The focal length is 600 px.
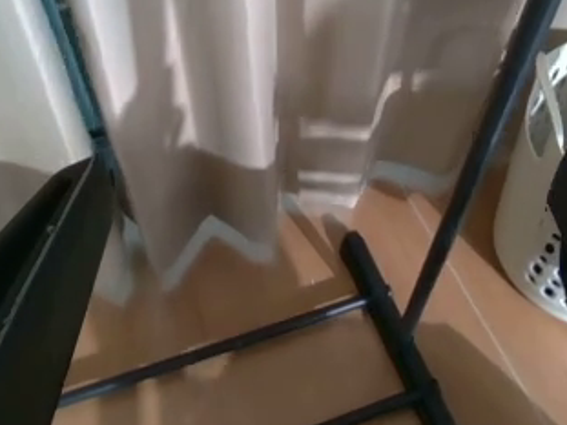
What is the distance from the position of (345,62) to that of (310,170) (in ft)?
0.809

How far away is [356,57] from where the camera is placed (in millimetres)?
776

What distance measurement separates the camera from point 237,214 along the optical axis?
0.975 metres

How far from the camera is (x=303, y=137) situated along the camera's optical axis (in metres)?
0.932

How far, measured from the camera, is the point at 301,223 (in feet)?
3.502

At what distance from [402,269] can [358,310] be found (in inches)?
4.35

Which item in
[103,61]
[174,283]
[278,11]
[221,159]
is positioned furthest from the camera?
[174,283]

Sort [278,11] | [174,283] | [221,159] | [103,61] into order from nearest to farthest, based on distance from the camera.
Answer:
[103,61], [278,11], [221,159], [174,283]

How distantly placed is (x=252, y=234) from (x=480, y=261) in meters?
0.394

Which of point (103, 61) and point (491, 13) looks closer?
point (103, 61)

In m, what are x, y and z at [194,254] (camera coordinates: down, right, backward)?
(0.070, -0.152, -1.022)

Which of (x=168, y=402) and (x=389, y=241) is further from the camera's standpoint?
(x=389, y=241)

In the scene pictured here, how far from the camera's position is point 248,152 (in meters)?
0.850

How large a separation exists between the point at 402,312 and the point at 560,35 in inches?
19.73

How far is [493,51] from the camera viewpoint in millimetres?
859

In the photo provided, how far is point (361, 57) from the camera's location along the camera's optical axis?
775 mm

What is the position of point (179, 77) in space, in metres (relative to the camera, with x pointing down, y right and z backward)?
(-0.170, -0.130, -0.747)

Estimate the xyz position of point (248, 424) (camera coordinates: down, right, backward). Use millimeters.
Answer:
(305, -50, -869)

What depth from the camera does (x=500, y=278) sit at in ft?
3.298

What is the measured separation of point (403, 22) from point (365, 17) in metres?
0.131

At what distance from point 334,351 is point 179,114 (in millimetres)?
434

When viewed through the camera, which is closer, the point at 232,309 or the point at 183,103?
the point at 183,103

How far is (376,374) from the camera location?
911 mm
